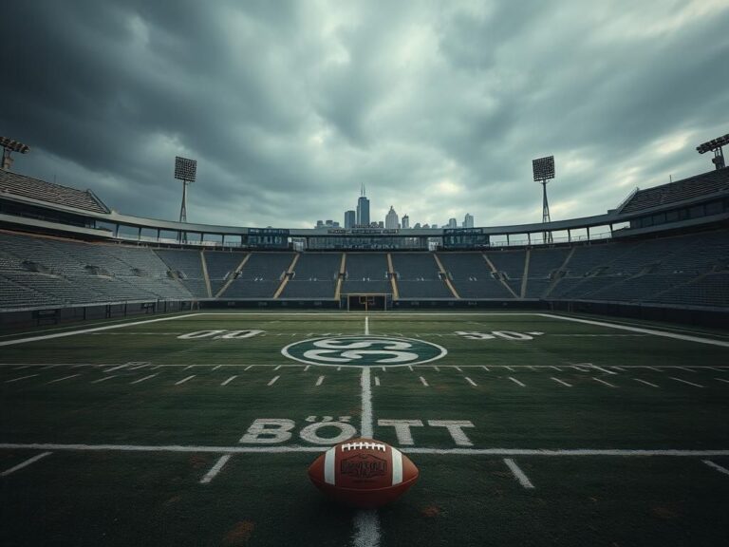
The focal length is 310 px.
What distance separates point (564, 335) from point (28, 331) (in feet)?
127

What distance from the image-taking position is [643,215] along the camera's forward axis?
42875mm

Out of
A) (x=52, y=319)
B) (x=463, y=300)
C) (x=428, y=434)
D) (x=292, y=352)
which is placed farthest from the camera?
(x=463, y=300)

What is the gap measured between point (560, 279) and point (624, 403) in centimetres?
4328

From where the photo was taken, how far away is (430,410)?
8.75 m

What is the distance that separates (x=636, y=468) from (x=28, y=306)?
39375 millimetres

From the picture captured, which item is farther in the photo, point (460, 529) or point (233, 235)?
point (233, 235)

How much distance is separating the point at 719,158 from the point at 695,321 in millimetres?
32532

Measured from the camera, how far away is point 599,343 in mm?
18734

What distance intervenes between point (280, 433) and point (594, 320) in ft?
112

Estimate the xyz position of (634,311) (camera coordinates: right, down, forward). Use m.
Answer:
(28.22, 3.92, 32.06)

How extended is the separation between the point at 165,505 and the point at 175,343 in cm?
1608

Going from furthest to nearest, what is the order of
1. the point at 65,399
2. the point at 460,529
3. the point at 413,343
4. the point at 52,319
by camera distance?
the point at 52,319 > the point at 413,343 > the point at 65,399 > the point at 460,529

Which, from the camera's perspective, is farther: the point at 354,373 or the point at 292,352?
the point at 292,352

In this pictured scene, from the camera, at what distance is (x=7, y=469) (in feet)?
19.2

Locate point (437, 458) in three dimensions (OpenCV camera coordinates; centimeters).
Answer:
(150, 381, 633)

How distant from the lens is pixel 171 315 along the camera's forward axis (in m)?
35.4

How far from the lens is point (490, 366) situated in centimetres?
1357

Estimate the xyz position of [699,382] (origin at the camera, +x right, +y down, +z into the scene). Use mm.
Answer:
(12122, 3938, 11117)

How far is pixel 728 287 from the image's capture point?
2698 cm

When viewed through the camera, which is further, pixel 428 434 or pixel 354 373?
pixel 354 373

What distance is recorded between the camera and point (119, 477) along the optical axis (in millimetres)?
5672

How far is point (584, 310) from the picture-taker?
125 feet
